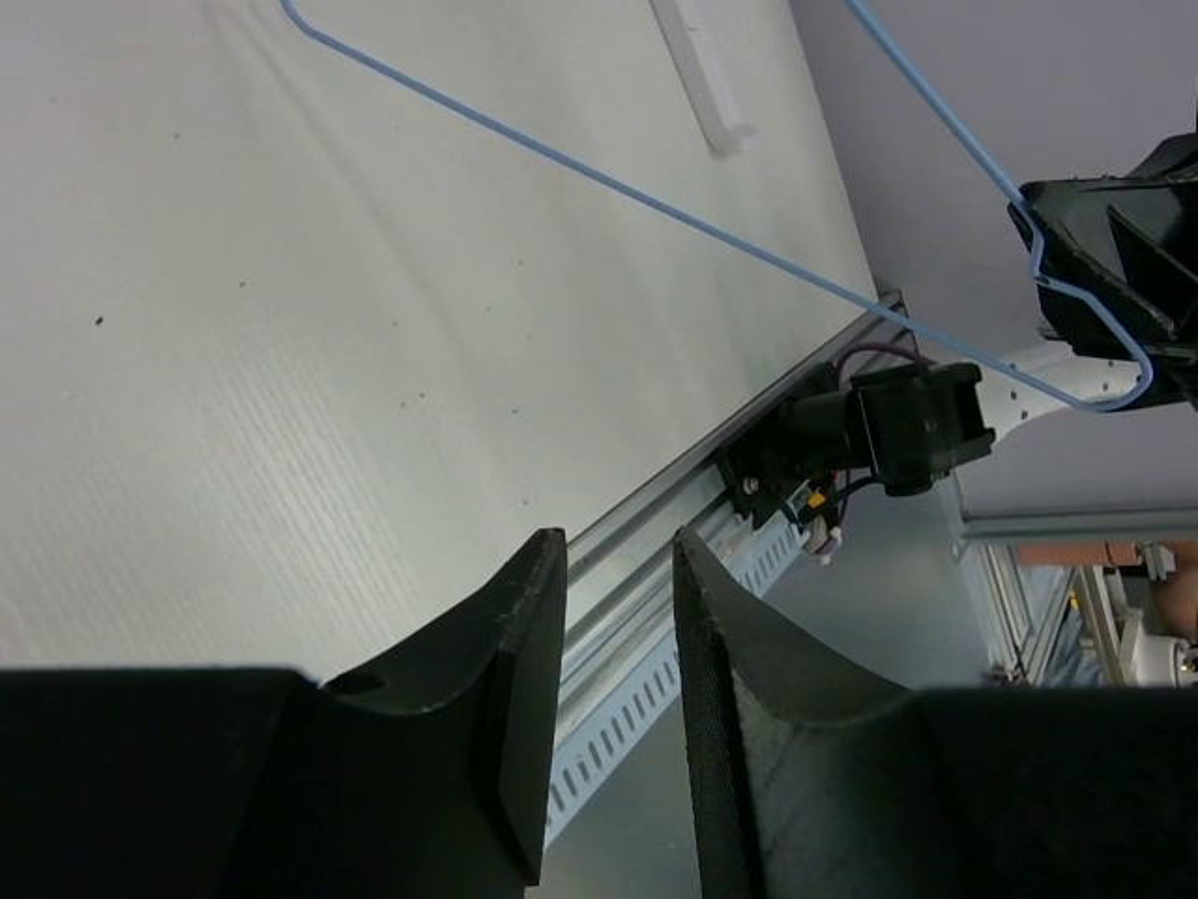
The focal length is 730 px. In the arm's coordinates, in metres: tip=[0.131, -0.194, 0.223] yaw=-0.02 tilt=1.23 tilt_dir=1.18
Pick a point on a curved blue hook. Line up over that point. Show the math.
Curved blue hook: pixel (1137, 354)
Going straight down, the gripper lands at: (246, 573)
Offset right in the picture ~ 0.240 m
Offset up in the picture ~ 0.086 m
Picture right, in the arm's axes = (cos(yaw), sin(yaw)) = (cos(-0.02), sin(-0.02)) = (1.000, -0.020)
Picture up, in the arm's axes = (-sin(yaw), cos(yaw)) = (0.020, 1.000)
Move = offset right * picture right + offset up * picture up = 0.240 * (1.000, -0.020) + 0.086 * (0.020, 1.000) = (0.242, 0.081) m
Goal = tip + move = (0.131, -0.194) + (0.242, 0.081) = (0.373, -0.113) m
Distance to move = sqrt(0.242**2 + 0.081**2) = 0.255 m
Lined up before the move (within 0.02 m)? 0.255 >= 0.02, so no
